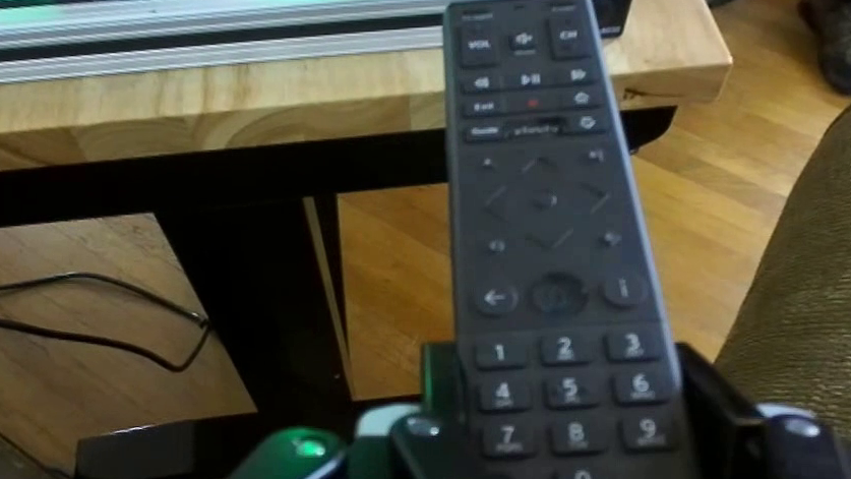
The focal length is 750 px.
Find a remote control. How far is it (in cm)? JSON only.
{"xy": [575, 419], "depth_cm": 15.0}
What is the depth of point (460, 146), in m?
0.193
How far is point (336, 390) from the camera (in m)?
0.776
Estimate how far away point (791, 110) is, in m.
1.443
